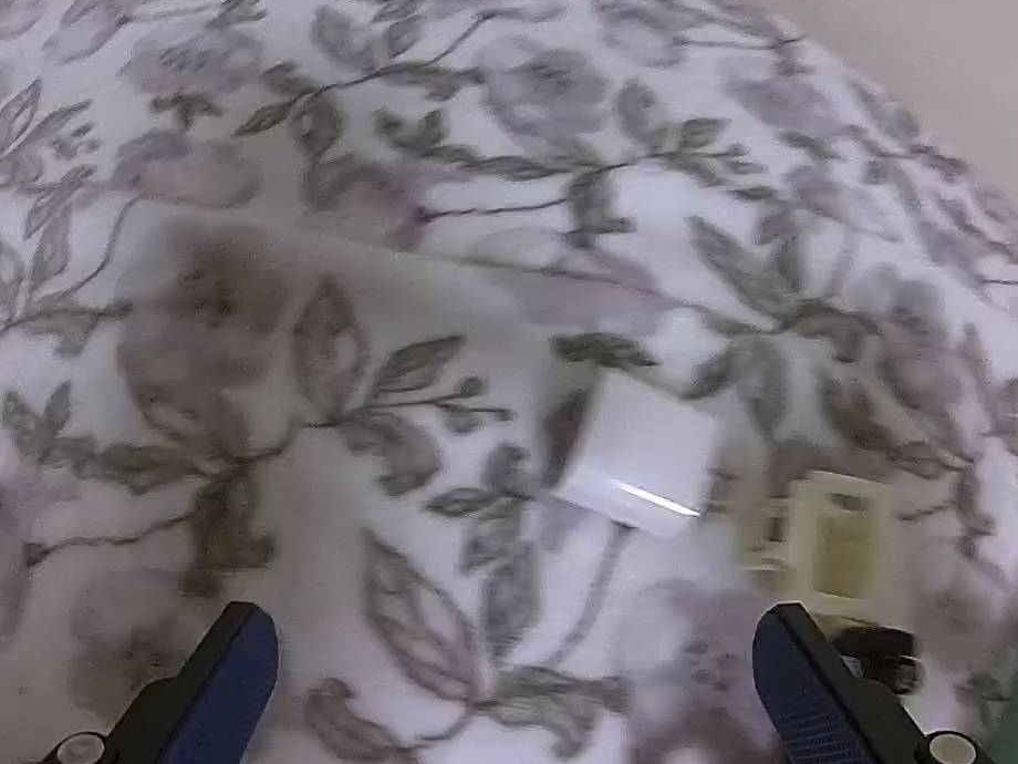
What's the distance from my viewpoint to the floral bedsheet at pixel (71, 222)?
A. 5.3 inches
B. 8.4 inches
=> B.
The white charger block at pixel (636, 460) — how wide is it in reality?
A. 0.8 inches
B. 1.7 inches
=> B.
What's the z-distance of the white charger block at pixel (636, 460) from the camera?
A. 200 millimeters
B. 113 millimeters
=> A.
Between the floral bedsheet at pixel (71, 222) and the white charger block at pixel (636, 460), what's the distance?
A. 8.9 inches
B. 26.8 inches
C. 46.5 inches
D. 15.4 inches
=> A.
